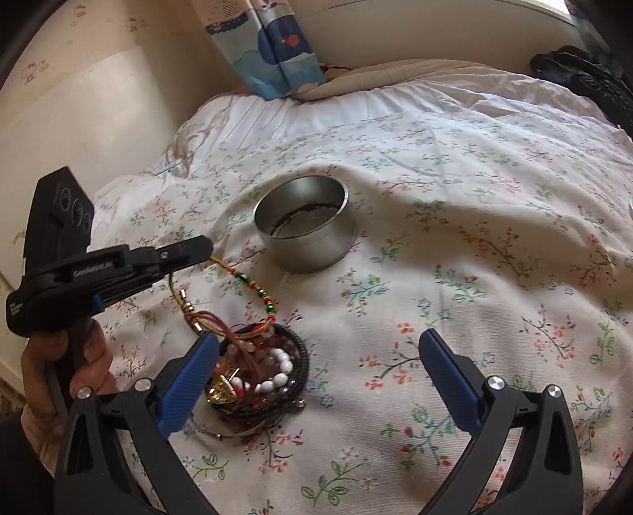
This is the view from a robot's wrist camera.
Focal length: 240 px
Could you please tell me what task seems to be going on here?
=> Picking up the bracelets, perhaps to put them in the metal container
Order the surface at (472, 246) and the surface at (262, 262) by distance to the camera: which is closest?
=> The surface at (472, 246) is nearer the lens.
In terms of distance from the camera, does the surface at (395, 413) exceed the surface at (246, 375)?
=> no
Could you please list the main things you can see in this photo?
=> Bracelets, round metal container, floral bedding, curtain, hand-held gripper, hand
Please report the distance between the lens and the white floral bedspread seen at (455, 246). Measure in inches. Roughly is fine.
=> About 8 inches from the camera.
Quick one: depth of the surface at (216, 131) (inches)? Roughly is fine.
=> 25 inches, roughly.
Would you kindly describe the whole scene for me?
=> A hand holds a black gripper with blue pads above a bed covered in white fabric with a small floral print. A pile of bracelets and an open, round metal container rest on the fabric. A patterned curtain hangs at the back, and something black lies at the upper right.
